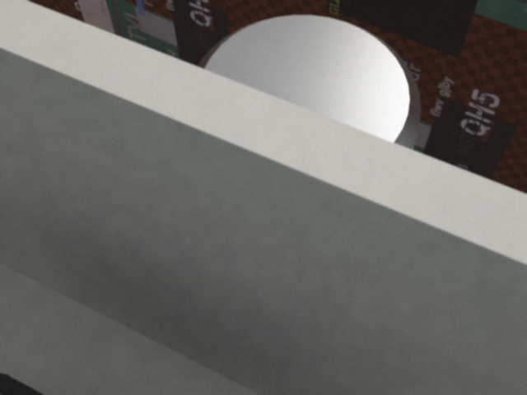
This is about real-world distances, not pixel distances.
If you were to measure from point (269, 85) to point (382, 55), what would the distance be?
34 mm

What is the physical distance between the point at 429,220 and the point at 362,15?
21.33 inches

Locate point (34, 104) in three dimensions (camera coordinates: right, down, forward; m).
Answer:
(-0.050, -0.020, 0.150)

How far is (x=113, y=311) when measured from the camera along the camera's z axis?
270mm

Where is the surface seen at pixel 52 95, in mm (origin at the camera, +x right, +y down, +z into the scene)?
(-43, -21, 142)

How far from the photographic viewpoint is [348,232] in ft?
0.425

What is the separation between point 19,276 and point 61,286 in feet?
0.089

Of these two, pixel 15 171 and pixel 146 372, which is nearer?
pixel 15 171

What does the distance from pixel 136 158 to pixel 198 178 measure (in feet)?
0.052

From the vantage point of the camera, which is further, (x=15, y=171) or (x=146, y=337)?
(x=146, y=337)

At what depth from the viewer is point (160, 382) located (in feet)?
0.884

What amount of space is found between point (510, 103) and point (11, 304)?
48.5cm

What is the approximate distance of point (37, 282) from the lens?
29.1cm

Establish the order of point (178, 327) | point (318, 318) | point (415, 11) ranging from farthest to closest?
point (415, 11), point (178, 327), point (318, 318)

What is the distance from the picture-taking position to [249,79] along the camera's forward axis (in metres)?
0.193

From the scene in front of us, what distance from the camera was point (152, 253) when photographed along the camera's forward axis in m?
0.192

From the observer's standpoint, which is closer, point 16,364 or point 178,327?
point 178,327

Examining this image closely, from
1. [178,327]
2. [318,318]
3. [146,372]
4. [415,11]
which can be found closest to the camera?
[318,318]

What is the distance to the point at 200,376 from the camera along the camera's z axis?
0.270 m

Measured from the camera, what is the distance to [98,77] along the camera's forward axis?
0.431 ft

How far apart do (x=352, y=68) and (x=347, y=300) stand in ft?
0.235

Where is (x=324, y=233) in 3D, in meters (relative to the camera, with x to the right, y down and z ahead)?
(0.012, 0.007, 0.135)

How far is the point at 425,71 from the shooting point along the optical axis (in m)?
0.642
